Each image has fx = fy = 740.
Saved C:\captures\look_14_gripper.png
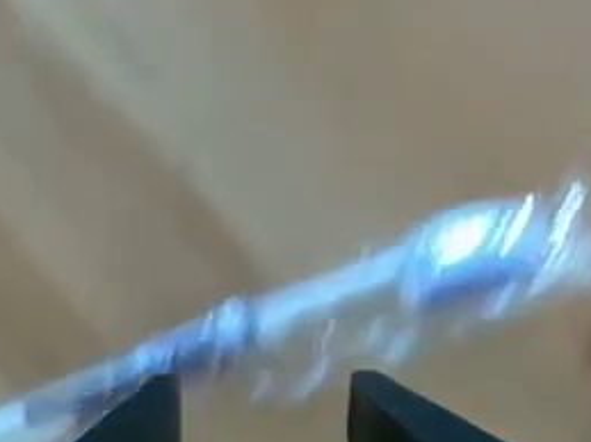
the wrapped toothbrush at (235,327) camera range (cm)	18.4
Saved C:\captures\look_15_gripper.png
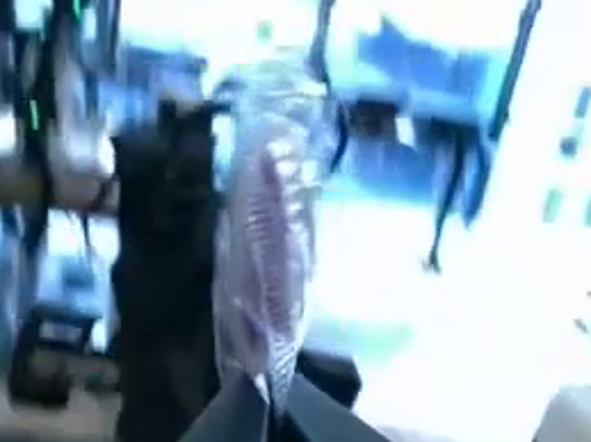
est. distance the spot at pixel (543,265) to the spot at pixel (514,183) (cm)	48.9
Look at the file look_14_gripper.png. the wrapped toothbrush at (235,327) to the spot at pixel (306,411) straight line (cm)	2.7
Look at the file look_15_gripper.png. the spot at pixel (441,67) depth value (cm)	424.3
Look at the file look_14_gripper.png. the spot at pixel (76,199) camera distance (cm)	19.2
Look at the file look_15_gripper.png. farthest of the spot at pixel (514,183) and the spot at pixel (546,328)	spot at pixel (514,183)
